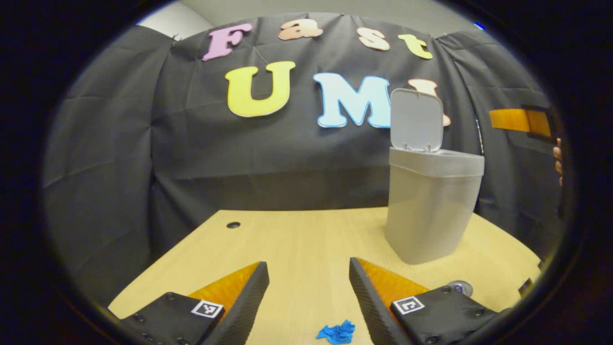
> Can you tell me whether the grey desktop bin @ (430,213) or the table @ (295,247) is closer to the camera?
the grey desktop bin
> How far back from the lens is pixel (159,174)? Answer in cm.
approx. 76.8 cm
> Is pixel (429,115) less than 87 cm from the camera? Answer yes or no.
yes
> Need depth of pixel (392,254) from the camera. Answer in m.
approx. 0.426 m
